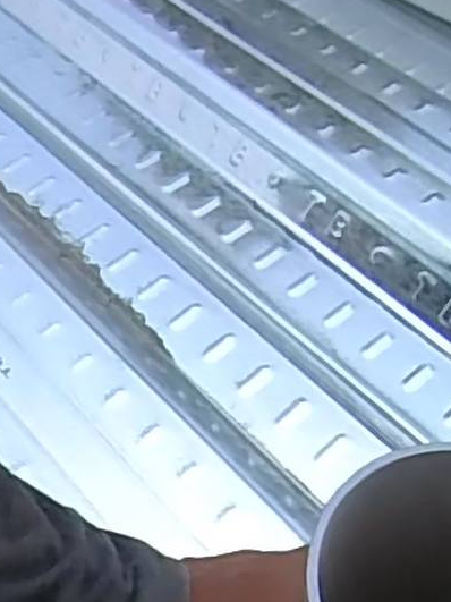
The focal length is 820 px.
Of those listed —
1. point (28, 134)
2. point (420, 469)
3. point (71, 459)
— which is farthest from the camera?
point (28, 134)

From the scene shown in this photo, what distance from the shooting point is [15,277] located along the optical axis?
0.548m

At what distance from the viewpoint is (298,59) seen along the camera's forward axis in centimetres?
71.6

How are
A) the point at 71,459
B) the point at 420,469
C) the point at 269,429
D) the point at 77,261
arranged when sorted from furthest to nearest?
the point at 77,261
the point at 269,429
the point at 71,459
the point at 420,469

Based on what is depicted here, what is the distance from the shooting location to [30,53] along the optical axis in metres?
0.767

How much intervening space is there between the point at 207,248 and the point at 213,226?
0.069ft

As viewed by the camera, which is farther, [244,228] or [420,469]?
[244,228]

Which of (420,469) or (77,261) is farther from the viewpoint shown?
(77,261)

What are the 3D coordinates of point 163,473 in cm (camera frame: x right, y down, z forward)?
(-3.6, 9.8, 46.6)

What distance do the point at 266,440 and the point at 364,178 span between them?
0.710 ft

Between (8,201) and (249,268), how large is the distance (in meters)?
0.202

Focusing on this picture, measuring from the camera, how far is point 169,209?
0.652 meters

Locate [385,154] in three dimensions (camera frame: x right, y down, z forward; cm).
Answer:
(11.7, -10.8, 62.9)

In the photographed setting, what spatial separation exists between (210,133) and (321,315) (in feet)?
0.619

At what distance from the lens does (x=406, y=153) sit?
2.069ft

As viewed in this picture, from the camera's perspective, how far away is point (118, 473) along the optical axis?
1.528ft

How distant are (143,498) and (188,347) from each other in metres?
0.138

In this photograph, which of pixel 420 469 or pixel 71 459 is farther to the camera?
pixel 71 459

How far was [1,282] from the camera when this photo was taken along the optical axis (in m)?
0.544

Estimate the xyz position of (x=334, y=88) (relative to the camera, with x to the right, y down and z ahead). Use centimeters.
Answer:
(8.8, -17.4, 69.2)

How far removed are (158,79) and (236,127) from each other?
0.315ft

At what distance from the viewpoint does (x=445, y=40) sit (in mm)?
786

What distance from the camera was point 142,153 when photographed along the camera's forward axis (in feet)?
2.263
